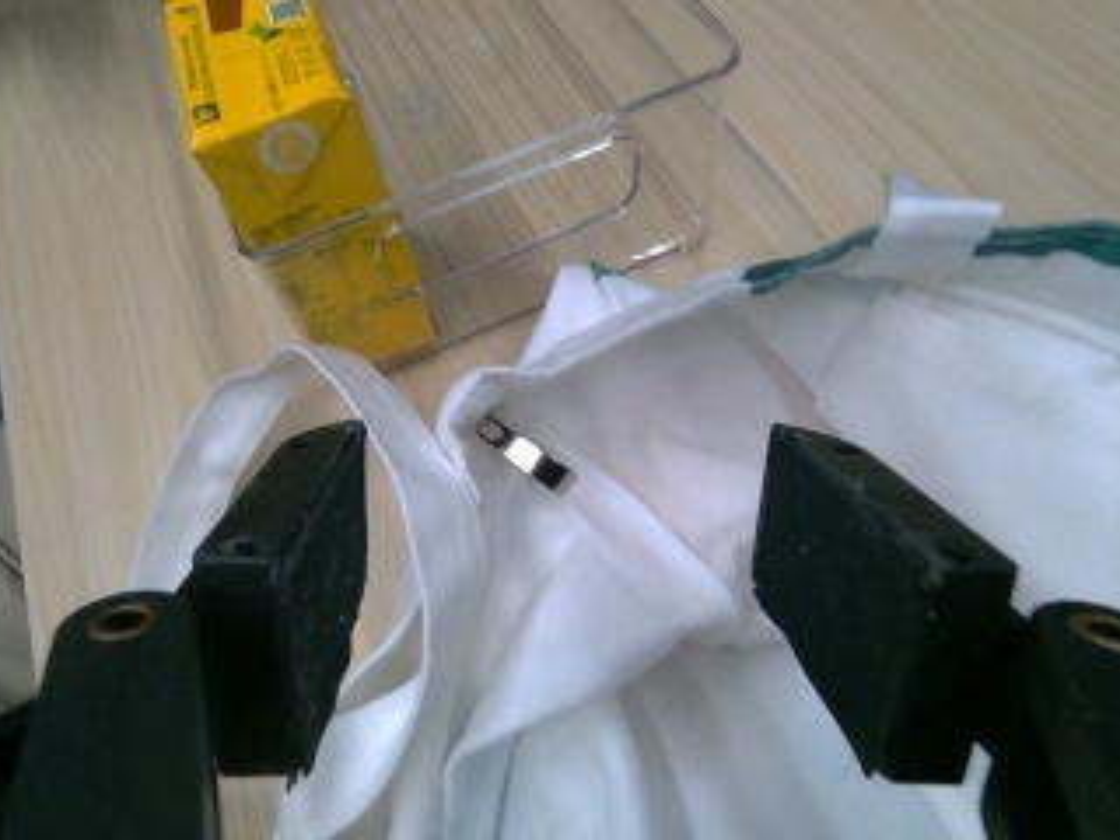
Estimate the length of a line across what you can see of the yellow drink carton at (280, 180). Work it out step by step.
Real span ≈ 3.9 cm
Opposite edges: (226, 201), (370, 148)
Span in pixels = √((370 − 226)² + (201 − 148)²) = 153 px
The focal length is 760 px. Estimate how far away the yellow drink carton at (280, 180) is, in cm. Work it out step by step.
Distance = focal length × real span ÷ span in pixels = 760 × 3.9 ÷ 153 = 19.4 cm
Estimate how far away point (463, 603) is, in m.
0.178
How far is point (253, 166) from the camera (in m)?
0.186
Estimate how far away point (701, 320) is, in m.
0.233
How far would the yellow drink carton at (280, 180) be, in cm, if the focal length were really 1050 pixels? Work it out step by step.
Distance = focal length × real span ÷ span in pixels = 1050 × 3.9 ÷ 153 = 26.8 cm
